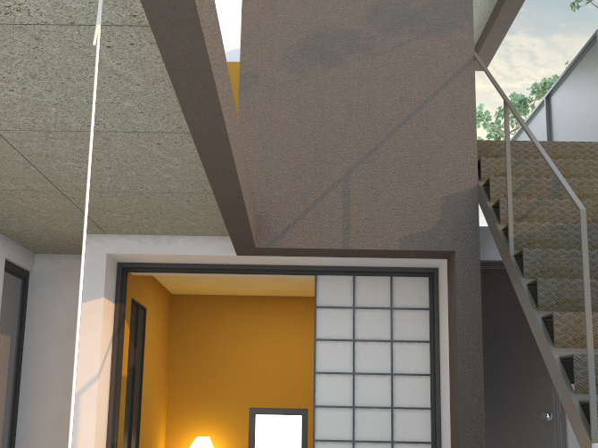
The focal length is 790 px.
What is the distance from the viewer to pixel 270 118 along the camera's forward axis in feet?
19.1

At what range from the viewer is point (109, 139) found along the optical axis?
3.84 metres

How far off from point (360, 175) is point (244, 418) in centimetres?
403

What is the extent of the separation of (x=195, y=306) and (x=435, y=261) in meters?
3.78

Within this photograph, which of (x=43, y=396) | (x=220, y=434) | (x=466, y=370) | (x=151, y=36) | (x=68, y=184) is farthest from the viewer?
(x=220, y=434)

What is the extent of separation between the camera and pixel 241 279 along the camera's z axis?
25.9ft

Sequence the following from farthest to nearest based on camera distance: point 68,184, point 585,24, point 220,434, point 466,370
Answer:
1. point 585,24
2. point 220,434
3. point 466,370
4. point 68,184

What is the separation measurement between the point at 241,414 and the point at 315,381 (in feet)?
9.24

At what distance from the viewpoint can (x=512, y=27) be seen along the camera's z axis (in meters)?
18.9

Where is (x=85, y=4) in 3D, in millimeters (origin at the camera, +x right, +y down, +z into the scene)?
(-695, -711, 2577)

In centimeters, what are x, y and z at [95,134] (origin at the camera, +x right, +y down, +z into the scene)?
(-98, -43, 378)

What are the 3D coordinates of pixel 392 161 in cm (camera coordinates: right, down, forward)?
(68, -45, 574)

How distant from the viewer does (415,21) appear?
6.00m

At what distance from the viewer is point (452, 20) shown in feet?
19.7

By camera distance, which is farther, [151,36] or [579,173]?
[579,173]

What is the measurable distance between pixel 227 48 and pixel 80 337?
16.5 ft

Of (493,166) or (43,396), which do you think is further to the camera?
(43,396)

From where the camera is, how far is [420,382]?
6.14 meters

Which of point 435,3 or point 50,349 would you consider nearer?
point 435,3

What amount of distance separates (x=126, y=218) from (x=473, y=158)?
8.25 feet

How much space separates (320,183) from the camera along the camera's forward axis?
570 cm

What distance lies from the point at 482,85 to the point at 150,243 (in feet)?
47.0

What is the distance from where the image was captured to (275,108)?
5.84 m
